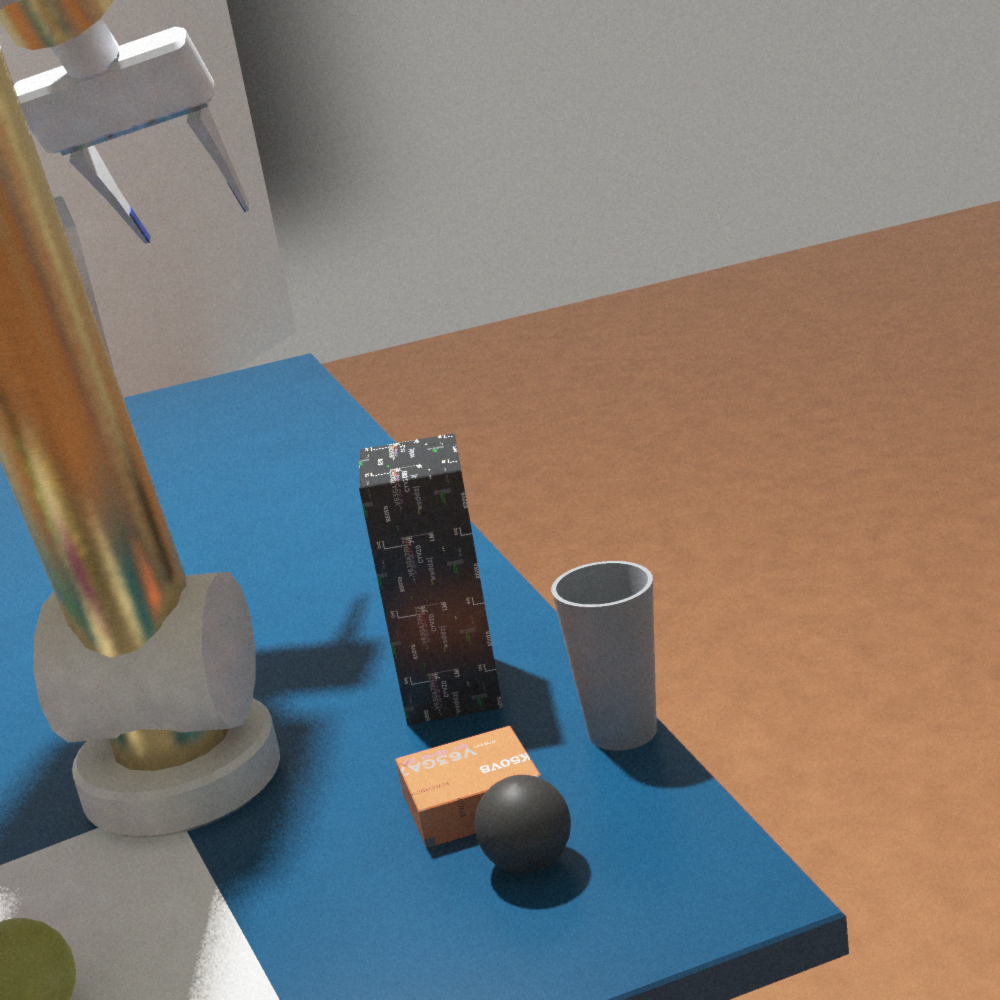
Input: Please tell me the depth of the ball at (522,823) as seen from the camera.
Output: 82.2 centimetres
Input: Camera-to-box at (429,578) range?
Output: 99.1 centimetres
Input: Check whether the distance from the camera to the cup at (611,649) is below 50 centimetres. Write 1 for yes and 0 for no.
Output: 0
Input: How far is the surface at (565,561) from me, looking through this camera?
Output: 348.8 centimetres
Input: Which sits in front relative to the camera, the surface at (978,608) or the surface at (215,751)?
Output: the surface at (215,751)
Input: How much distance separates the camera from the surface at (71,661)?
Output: 92.3 centimetres
